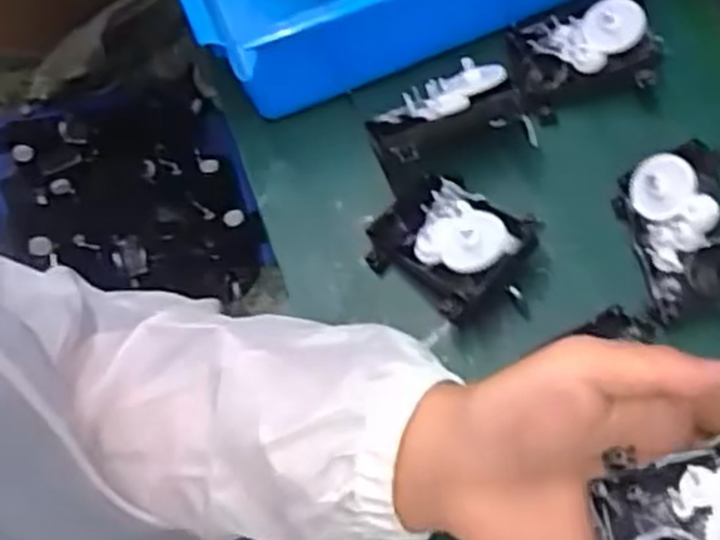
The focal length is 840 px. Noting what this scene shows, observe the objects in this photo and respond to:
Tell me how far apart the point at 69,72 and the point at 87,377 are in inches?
35.75

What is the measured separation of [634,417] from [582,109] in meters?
0.296

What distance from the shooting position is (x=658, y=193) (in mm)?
492

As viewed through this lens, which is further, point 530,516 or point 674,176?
point 674,176

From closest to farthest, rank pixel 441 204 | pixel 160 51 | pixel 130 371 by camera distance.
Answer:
pixel 130 371 < pixel 441 204 < pixel 160 51

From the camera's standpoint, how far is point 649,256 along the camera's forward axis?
0.507 m

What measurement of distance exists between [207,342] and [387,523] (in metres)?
0.113

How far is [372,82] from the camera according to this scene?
0.603m

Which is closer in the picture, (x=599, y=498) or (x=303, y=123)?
(x=599, y=498)

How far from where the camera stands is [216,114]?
4.484 ft

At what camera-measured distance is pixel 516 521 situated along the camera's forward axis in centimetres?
32.8

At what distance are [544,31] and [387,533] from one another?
37.7 centimetres

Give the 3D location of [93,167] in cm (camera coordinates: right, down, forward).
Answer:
(-38.5, -15.4, 128.9)

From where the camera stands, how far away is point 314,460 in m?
0.351

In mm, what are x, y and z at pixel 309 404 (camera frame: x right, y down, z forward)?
(-19, 53, 355)

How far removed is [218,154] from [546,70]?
30.99 inches

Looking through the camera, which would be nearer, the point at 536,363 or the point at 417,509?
the point at 536,363

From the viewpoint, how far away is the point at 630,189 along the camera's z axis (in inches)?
19.94

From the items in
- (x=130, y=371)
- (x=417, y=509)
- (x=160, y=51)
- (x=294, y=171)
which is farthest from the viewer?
(x=160, y=51)

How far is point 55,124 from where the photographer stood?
52.00 inches

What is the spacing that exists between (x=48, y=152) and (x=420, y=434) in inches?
41.96

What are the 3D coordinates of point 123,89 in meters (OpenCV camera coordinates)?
(-0.360, -0.280, 1.334)

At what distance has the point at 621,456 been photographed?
325 millimetres
